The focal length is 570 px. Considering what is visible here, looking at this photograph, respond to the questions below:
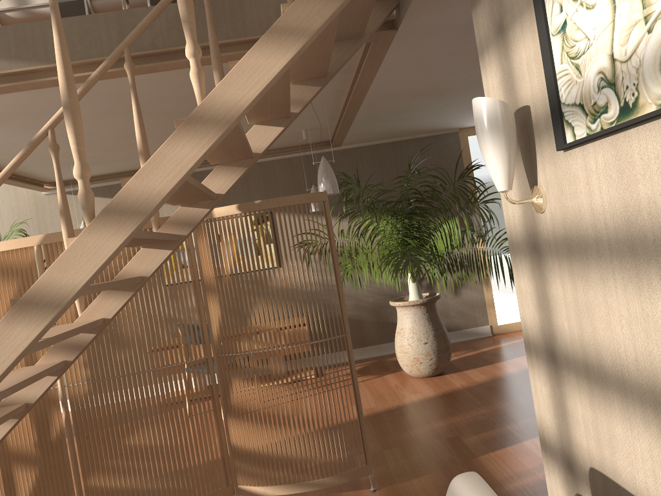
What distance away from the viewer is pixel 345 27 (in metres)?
2.67

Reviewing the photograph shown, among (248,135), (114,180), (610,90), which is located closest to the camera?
(610,90)

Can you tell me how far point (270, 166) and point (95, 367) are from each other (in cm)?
385

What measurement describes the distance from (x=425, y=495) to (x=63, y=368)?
1914mm

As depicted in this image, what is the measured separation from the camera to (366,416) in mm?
4396

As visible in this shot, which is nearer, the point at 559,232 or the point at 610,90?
the point at 610,90

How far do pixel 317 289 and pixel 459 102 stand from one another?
2578mm

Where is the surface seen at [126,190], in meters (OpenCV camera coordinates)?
(-0.66, -0.19, 1.86)

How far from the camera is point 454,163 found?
6.55 meters

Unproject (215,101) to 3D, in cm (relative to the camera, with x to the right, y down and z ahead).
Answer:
(-38, -48, 188)

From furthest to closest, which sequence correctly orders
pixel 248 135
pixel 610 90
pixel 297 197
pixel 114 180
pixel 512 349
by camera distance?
1. pixel 114 180
2. pixel 512 349
3. pixel 297 197
4. pixel 248 135
5. pixel 610 90

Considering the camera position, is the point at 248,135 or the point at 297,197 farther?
the point at 297,197

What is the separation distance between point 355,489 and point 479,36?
2415mm

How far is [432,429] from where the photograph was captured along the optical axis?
12.7 feet

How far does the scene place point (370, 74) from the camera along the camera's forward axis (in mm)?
3726

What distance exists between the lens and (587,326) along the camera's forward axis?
1.50 m

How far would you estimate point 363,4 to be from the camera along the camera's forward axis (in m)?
2.43

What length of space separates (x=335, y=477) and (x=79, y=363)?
56.9 inches

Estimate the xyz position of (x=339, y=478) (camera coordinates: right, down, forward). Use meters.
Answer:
(0.05, 1.21, 3.01)

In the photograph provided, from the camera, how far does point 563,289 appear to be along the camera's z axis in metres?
1.59

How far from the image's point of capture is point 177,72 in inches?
131

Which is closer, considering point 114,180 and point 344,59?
point 344,59

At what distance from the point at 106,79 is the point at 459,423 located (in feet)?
10.1
